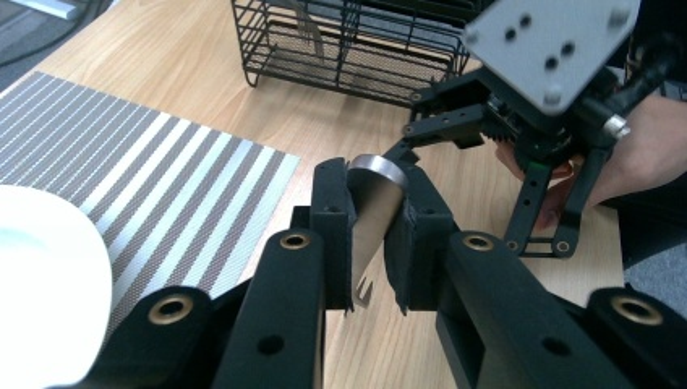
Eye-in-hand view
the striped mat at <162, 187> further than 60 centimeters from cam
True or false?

False.

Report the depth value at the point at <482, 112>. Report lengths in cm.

Close to 20.4 centimeters.

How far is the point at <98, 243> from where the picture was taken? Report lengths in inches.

Roughly 9.4 inches.

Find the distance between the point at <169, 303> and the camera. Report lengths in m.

0.062 meters.

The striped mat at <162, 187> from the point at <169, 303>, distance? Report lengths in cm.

Around 27.6 centimeters.

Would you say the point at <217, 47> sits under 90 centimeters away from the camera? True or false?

True.

